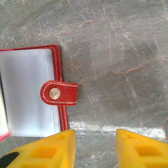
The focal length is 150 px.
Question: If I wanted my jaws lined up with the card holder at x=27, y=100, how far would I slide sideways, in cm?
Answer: Left: 7.7 centimetres

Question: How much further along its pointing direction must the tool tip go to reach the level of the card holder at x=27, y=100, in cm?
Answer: 6.9 centimetres

